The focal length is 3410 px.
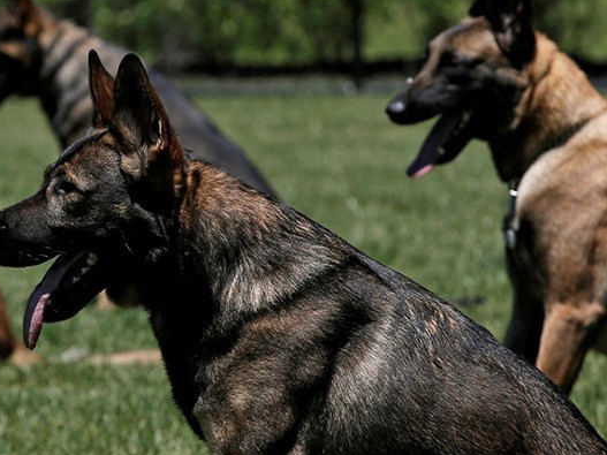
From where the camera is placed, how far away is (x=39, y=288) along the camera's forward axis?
26.5ft

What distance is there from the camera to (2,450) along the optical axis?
519 inches

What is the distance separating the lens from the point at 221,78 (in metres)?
45.7

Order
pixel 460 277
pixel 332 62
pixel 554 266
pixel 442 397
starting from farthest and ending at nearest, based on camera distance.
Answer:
pixel 332 62 → pixel 460 277 → pixel 554 266 → pixel 442 397

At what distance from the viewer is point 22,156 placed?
33237mm

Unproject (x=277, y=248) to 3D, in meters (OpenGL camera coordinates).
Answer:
(-0.06, -0.05, -8.08)

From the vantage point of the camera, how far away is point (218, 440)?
7810mm

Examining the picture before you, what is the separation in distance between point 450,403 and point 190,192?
81 cm

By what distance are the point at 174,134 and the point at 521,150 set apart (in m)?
4.69

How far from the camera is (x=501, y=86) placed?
40.5 ft

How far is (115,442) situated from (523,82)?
7.54 ft

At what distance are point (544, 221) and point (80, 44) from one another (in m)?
9.13

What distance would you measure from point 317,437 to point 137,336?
10.6 meters

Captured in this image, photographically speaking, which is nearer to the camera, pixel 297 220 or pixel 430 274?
pixel 297 220

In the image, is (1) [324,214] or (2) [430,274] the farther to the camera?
(1) [324,214]

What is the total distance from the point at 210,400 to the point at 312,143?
2658cm

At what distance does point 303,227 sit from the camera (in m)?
8.27

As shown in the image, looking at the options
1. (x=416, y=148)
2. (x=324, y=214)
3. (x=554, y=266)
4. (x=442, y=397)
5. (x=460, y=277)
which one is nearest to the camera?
(x=442, y=397)

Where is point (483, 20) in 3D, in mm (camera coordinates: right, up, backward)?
(654, 755, -12453)

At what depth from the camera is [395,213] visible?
2533 centimetres

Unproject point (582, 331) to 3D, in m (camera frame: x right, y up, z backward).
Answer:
(0.98, -0.37, -12.08)

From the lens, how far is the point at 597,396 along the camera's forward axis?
14619 millimetres

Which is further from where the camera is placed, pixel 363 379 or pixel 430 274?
pixel 430 274
